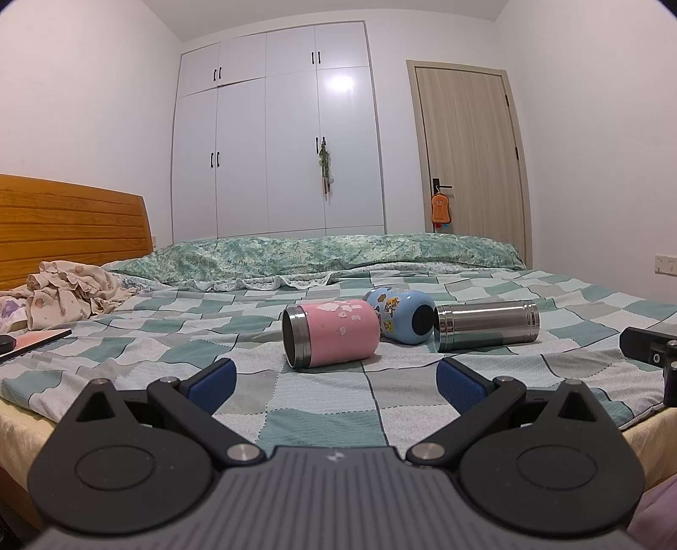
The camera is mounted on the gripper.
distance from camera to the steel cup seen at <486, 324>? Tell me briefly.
Close to 1.3 feet.

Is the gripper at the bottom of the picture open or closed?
It is open

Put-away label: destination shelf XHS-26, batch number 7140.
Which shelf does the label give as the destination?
Shelf XHS-26

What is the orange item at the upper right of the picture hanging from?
It is hanging from the door handle.

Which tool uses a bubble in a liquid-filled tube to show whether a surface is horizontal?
A spirit level

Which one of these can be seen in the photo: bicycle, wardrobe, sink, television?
Wardrobe

